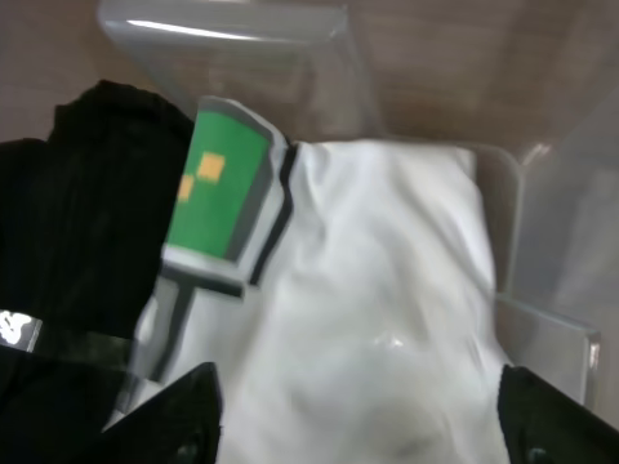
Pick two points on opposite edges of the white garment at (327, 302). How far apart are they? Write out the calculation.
Real span ≈ 11.1 cm
Edge pixels: (194, 302), (491, 302)
Span in pixels = 491 - 194 = 297 px
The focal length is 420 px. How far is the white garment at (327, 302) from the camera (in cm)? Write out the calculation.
Distance = focal length * real span / span in pixels = 420 * 11.1 / 297 = 15.7 cm
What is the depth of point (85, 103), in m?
0.18
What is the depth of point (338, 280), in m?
0.16
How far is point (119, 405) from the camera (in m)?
0.16
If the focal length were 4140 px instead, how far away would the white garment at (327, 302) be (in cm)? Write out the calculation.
Distance = focal length * real span / span in pixels = 4140 * 11.1 / 297 = 154.7 cm
